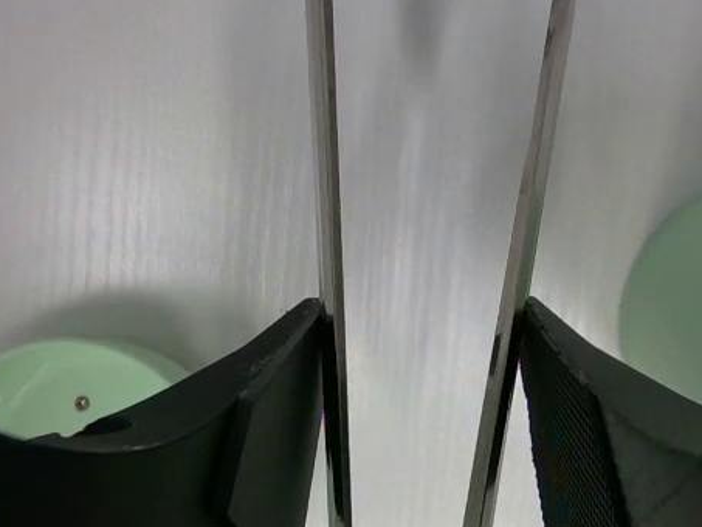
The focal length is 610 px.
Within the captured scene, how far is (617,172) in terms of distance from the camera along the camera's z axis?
200mm

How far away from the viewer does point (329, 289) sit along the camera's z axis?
0.214 metres

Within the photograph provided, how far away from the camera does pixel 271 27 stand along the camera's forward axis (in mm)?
189

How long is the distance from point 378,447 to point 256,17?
0.516 feet

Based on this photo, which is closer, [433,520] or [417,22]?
[417,22]

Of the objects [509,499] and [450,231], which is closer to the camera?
[450,231]

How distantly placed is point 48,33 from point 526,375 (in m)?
0.173

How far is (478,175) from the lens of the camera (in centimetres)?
20.1

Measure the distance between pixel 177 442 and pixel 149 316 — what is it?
15.8 centimetres

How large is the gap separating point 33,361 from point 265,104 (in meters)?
0.111

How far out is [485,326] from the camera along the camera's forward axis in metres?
0.218

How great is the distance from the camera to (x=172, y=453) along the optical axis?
64mm

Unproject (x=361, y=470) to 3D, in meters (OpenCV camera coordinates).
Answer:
(0.005, 0.079, 0.235)

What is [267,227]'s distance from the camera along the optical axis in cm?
20.8

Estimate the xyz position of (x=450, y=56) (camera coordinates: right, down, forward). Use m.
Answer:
(0.032, -0.067, 0.190)

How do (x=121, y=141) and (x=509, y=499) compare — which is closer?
(x=121, y=141)

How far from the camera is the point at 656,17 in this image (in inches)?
7.28

